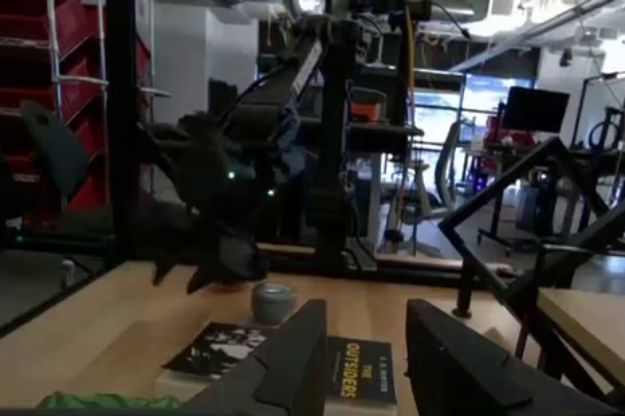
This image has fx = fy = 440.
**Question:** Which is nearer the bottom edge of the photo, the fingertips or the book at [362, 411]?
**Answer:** The book at [362, 411]

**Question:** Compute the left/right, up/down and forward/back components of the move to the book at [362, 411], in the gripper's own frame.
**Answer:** Right 21 millimeters, down 204 millimeters and forward 198 millimeters

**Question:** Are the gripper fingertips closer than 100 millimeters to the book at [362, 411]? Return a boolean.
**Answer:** False

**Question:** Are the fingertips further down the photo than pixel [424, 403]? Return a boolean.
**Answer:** False

